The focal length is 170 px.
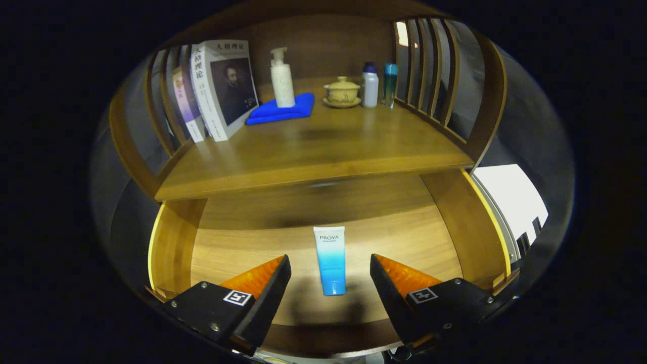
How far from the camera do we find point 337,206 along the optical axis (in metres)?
0.289

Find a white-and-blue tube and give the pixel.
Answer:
(331, 260)

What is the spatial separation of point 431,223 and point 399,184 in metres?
0.110

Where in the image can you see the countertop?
(314, 151)

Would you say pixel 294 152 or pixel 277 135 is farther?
pixel 277 135

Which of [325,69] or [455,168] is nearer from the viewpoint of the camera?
[455,168]

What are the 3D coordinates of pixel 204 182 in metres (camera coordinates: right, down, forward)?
(-0.170, -0.009, 0.182)

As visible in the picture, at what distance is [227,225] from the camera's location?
263mm

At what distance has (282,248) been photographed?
0.236 meters

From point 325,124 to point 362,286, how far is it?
30.4 cm

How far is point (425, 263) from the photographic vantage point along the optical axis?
201 millimetres

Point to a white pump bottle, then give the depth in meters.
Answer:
(282, 78), 0.262 meters

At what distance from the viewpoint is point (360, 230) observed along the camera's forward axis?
0.254 m

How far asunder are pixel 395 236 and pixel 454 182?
0.143 m

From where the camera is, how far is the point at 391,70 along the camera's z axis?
0.260m

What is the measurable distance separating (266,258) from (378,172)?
0.216 meters

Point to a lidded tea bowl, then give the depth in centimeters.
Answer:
(342, 91), 28.2 centimeters

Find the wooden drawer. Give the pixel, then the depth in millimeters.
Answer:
(450, 237), 221 millimeters

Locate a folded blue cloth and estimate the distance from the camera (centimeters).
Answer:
(283,110), 28.8 centimeters

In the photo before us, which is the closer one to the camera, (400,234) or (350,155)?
(350,155)

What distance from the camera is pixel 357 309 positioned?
0.543ft

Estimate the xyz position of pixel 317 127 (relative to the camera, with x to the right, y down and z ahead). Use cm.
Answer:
(-1.8, -12.0, 26.4)

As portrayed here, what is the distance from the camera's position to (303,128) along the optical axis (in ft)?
0.862
